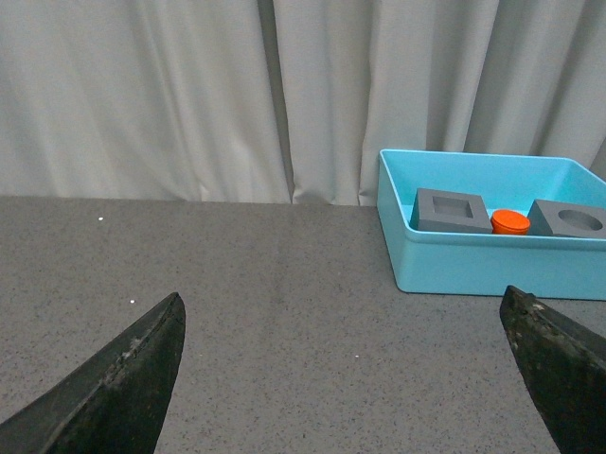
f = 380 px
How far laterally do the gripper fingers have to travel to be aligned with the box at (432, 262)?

Just about 0.146 m to the right.

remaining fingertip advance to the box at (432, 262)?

Estimated 0.295 m.

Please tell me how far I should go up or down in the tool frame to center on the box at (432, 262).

It's 0.190 m down in the gripper's frame.

